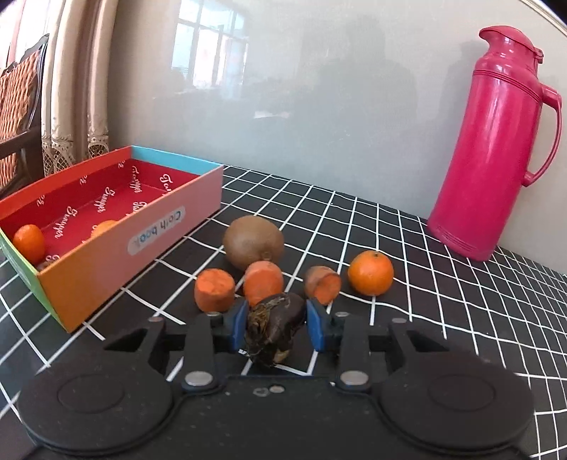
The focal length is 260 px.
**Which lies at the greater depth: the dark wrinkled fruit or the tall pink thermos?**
the tall pink thermos

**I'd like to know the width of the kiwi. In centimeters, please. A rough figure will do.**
5cm

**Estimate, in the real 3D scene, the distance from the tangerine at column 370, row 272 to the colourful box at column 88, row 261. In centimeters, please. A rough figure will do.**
22cm

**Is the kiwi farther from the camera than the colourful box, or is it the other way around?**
the kiwi

